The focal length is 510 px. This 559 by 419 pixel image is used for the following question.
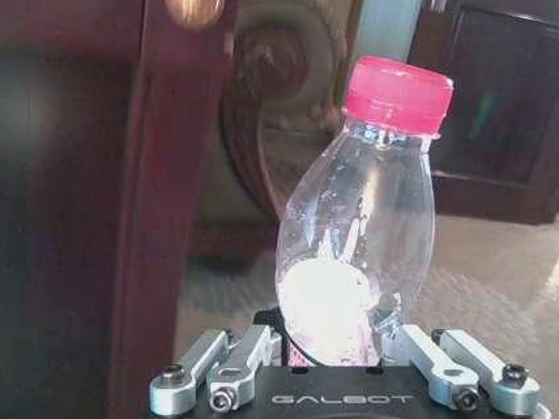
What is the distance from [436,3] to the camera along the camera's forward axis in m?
1.72

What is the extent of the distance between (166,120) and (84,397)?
33.2cm

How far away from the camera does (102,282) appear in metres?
0.51

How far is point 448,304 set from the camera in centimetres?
143.8

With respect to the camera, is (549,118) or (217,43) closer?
(217,43)

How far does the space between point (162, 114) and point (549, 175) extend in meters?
2.04

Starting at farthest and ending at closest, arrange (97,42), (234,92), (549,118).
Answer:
(549,118) → (234,92) → (97,42)

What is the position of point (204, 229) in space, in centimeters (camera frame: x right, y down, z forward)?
(-18.6, 4.9, 128.7)

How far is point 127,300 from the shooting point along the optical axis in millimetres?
530

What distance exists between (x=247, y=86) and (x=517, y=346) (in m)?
0.95

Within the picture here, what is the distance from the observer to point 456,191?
202.7 centimetres

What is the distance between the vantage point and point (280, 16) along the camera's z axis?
1.10 m

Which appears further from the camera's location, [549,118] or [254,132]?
[549,118]

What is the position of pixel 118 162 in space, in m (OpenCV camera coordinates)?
(-0.141, -0.041, 0.453)

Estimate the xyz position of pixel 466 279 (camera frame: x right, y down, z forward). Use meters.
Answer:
(0.591, 0.222, 1.587)

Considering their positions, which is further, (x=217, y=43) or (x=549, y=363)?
(x=549, y=363)

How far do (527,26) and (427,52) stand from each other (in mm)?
378

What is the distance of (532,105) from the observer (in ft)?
6.30

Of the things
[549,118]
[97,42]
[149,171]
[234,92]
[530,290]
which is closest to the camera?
[97,42]

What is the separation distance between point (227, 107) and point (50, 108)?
0.75 metres

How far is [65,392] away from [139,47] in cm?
38.4

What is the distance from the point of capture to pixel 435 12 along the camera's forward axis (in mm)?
1729

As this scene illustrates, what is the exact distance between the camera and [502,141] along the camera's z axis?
77.50 inches
